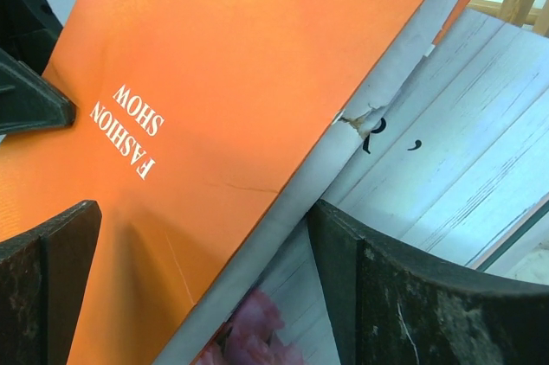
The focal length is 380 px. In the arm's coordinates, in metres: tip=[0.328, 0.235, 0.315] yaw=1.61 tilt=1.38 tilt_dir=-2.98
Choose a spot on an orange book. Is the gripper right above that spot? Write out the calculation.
Orange book: pixel (224, 44)
Going straight down, the gripper lands at: (201, 206)
Gap right in the image ≈ 0.024 m
Gap up in the image ≈ 0.056 m
Image right, in the arm's axes = (cos(yaw), sin(yaw)) = (cos(1.61), sin(1.61)) = (-0.039, 0.999)
Image up, in the arm's axes = (-sin(yaw), cos(yaw)) = (-0.999, -0.039)
Move = gap right × image right + gap up × image up = 0.024 × (-0.039, 0.999) + 0.056 × (-0.999, -0.039) = (-0.057, 0.022) m
Goal = tip + move = (0.328, 0.235) + (-0.057, 0.022) = (0.271, 0.257) m
Length of the move = √((-0.057)² + 0.022²) = 0.061 m
Lined up (within 0.02 m)? 0.061 ≥ 0.02, so no
